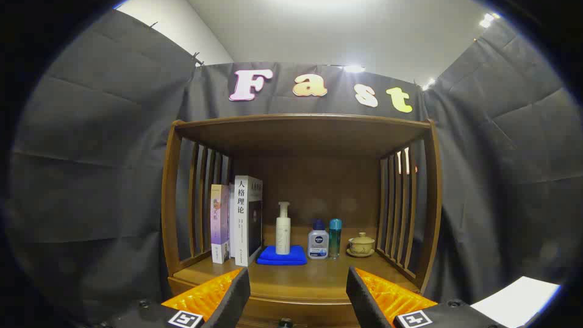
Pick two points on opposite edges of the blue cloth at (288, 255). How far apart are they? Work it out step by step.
Real size ≈ 12.5 cm
Edge pixels: (260, 255), (305, 255)
Size in the image = 305 − 260 = 45 px
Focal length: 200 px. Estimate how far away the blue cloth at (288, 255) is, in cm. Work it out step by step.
Depth = focal length × real size / size in the image = 200 × 12.5 / 45 = 55.6 cm
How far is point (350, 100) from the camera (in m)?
1.421
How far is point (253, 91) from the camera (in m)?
1.290
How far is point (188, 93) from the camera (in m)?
1.050
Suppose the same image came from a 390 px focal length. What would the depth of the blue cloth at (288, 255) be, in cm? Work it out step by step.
Depth = focal length × real size / size in the image = 390 × 12.5 / 45 = 108.3 cm
